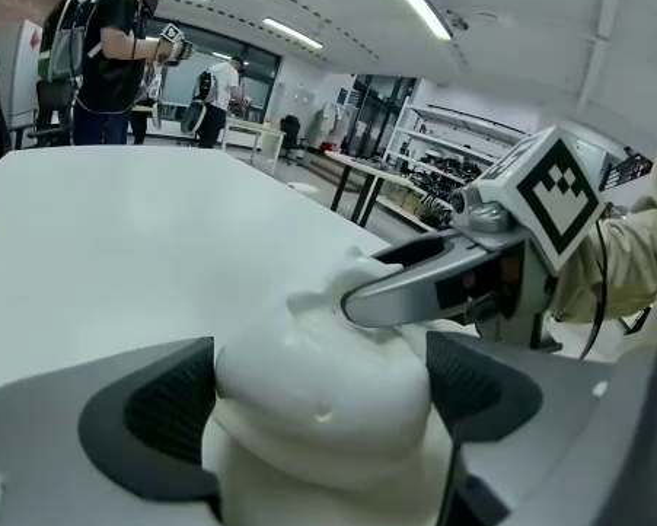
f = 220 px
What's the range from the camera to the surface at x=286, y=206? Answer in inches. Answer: Roughly 14.8 in
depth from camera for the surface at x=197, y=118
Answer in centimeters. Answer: Roughly 206.4 cm
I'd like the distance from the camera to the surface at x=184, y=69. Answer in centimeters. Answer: Roughly 311.0 cm
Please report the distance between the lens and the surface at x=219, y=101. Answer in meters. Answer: Roughly 2.032 m
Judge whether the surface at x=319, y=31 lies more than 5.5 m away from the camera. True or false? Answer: False
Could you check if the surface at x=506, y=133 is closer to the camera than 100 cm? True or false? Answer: False
